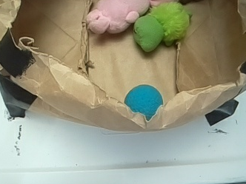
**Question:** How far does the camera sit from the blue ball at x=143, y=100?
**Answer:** 25.7 cm.

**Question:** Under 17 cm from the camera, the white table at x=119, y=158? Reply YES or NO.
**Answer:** NO.

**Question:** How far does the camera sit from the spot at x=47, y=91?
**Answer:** 17.6 cm.

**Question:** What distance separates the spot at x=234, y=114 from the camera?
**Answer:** 30.6 cm.

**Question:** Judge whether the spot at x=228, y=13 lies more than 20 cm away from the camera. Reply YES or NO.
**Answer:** YES.

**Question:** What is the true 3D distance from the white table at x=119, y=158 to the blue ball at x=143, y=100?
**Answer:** 7.5 cm.

